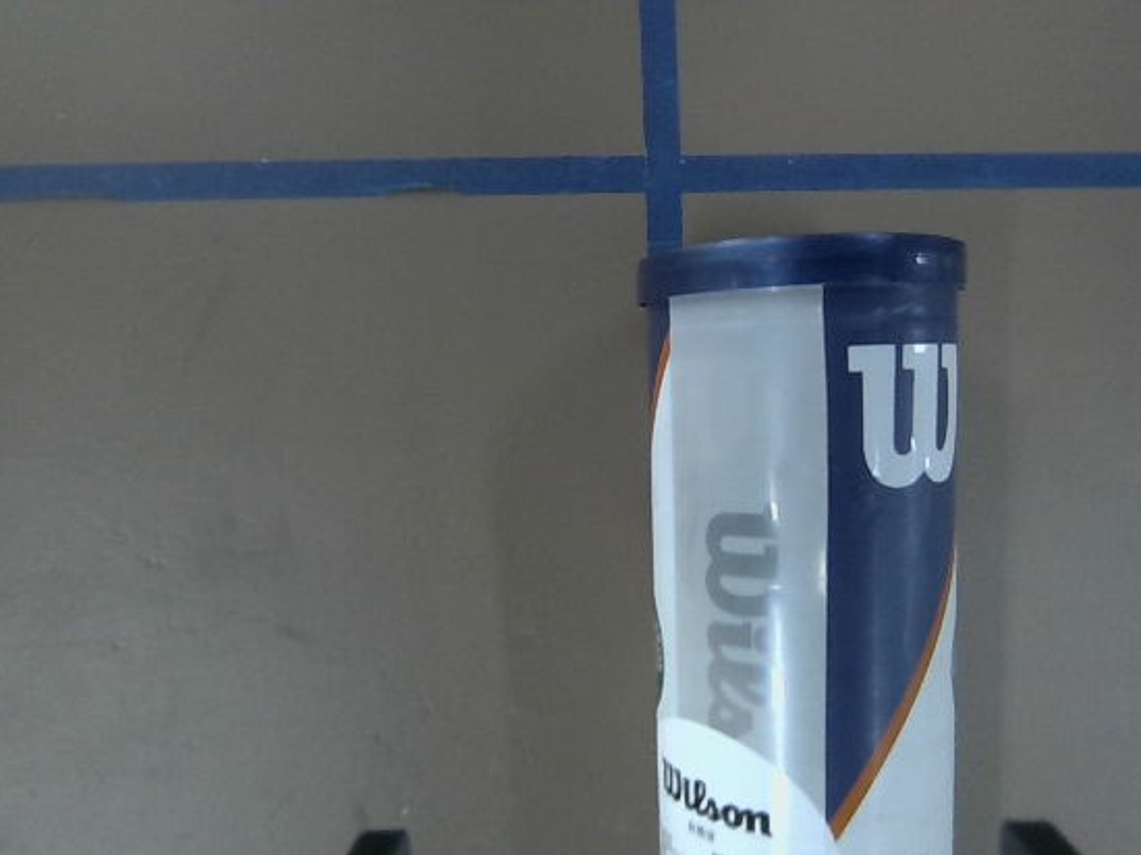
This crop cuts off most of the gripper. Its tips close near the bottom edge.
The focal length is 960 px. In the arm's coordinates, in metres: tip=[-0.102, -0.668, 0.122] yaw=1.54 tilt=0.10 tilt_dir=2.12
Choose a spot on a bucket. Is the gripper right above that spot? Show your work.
Bucket: at (810, 625)
Where the gripper would land: (649, 719)
Gap right in the picture ≈ 0.031 m
Gap up in the picture ≈ 0.029 m
Picture right, in the arm's axes = (cos(yaw), sin(yaw)) = (cos(1.54), sin(1.54)) = (0.031, 1.000)
Picture up, in the arm's axes = (-sin(yaw), cos(yaw)) = (-1.000, 0.031)
Move = gap right × picture right + gap up × picture up = 0.031 × (0.031, 1.000) + 0.029 × (-1.000, 0.031) = (-0.028, 0.032) m
Goal = tip + move = (-0.102, -0.668) + (-0.028, 0.032) = (-0.130, -0.636) m
Length of the move = √((-0.028)² + 0.032²) = 0.043 m
Lined up (within 0.02 m)? 0.043 ≥ 0.02, so no
